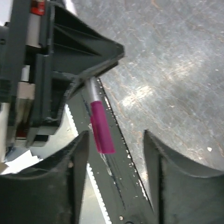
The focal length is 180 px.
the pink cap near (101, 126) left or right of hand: Left
